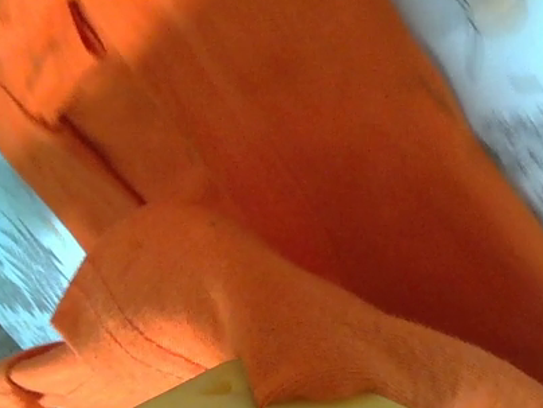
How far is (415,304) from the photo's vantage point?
0.156 m

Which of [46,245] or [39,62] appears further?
[46,245]

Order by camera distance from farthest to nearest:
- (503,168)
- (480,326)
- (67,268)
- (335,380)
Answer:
(67,268) > (480,326) > (503,168) > (335,380)

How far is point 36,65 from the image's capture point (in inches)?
8.18

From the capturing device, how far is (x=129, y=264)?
0.132m

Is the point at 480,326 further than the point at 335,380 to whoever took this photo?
Yes

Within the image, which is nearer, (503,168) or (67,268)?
(503,168)

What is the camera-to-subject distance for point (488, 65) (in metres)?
0.114

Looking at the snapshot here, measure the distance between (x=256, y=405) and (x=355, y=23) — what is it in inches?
3.41

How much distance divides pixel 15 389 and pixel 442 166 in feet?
0.600

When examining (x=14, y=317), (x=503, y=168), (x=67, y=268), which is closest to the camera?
(x=503, y=168)

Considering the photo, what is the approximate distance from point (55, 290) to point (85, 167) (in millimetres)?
218

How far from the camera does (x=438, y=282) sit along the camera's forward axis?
148 mm

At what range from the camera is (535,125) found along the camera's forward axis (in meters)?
0.116

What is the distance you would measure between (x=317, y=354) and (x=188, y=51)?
10.5 centimetres

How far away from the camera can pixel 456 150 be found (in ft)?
0.410

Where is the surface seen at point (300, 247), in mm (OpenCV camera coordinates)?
(9, 14, 172)

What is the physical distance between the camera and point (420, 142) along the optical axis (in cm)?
12.8

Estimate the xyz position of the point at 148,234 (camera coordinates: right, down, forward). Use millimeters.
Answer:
(-31, 8, 133)

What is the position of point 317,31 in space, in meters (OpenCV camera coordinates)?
(0.011, -0.042, 0.127)

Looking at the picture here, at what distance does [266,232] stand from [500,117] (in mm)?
86

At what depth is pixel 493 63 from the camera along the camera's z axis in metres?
0.114
